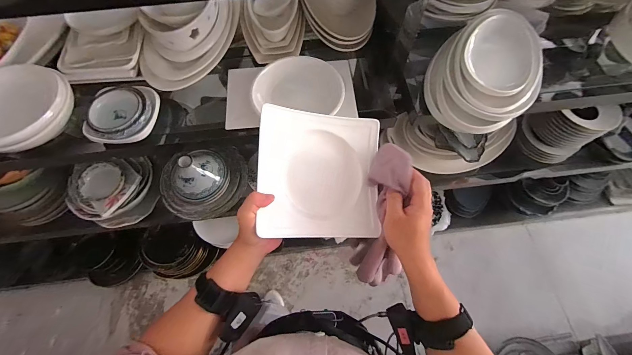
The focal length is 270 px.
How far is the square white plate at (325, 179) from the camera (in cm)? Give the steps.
Opposite edges: (318, 113), (318, 237)
Real size ≈ 20.3 cm
Size in the image = 237 - 113 = 124 px
Depth = focal length × real size / size in the image = 270 × 20.3 / 124 = 44.2 cm
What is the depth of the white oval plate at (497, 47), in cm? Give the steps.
Opposite edges: (501, 9), (501, 96)
Real size ≈ 22.5 cm
Size in the image = 96 - 9 = 87 px
Depth = focal length × real size / size in the image = 270 × 22.5 / 87 = 69.8 cm
